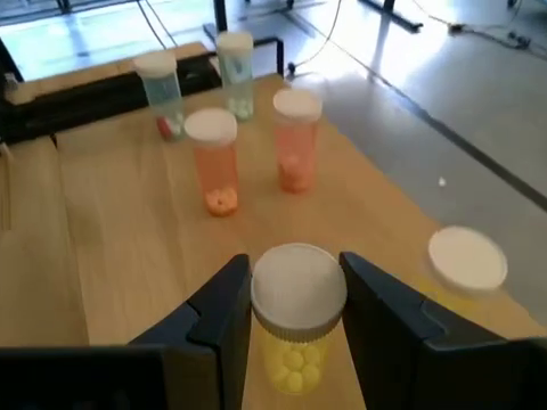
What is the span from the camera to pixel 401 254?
205 millimetres

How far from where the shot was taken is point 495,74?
91.99 inches

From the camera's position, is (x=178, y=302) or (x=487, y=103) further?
(x=487, y=103)

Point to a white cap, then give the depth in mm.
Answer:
(267, 298), 90 mm

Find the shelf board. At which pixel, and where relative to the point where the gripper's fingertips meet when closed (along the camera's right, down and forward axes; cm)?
(96, 228), offset (-11.5, -0.4, 11.1)

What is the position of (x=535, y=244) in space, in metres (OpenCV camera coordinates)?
(1.011, 0.152, 1.448)

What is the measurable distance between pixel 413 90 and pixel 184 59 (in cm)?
191.9

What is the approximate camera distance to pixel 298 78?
2.359 metres

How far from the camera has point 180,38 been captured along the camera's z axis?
8.766ft

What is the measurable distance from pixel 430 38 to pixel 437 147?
50.70 inches

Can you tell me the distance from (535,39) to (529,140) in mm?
1192

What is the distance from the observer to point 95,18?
3030mm

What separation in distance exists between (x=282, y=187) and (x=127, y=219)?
0.325 feet

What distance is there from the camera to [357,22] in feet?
9.574

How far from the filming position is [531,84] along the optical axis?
224.4cm

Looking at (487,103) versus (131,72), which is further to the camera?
(487,103)

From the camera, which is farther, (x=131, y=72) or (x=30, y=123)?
(x=131, y=72)

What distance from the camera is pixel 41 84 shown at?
61.6 centimetres

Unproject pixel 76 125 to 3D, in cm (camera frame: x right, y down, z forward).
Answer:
(-29.5, -11.9, 54.3)
